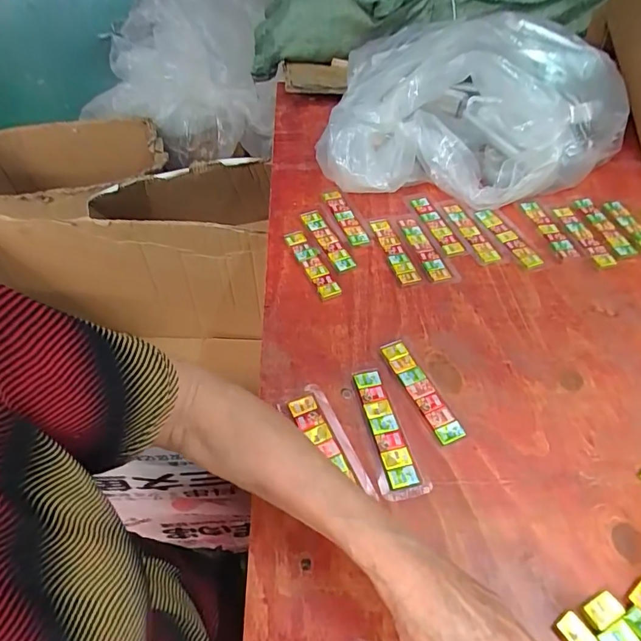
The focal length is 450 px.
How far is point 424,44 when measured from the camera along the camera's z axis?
2.245ft

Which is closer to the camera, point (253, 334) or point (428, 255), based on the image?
point (428, 255)

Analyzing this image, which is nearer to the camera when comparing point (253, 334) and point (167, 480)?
point (167, 480)

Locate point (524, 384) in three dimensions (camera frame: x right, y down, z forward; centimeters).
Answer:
(21.1, 6.6, 46.2)

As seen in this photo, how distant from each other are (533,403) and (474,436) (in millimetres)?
76

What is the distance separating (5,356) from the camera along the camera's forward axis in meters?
0.212

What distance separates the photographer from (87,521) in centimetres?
26.5

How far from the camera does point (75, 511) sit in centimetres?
26.1

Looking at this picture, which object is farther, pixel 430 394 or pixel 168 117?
pixel 168 117

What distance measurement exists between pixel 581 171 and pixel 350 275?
15.55 inches

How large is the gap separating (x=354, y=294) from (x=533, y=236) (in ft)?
0.885

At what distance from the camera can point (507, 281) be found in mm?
554

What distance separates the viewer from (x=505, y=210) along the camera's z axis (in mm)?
648

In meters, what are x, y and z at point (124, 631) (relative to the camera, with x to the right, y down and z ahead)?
(-0.116, 0.185, 0.265)

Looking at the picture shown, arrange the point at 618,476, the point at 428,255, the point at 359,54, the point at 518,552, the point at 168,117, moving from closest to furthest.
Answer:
1. the point at 518,552
2. the point at 618,476
3. the point at 428,255
4. the point at 359,54
5. the point at 168,117

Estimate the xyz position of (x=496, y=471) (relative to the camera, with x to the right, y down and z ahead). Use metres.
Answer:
(0.160, 0.136, 0.405)

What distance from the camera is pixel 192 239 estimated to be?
75.2 cm

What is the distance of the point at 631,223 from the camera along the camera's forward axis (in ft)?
2.028

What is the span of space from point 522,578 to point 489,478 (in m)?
0.079

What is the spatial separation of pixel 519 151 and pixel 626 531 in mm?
485

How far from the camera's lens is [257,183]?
44.99 inches

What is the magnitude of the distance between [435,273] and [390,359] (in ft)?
0.485

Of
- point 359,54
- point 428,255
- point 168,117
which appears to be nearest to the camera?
point 428,255
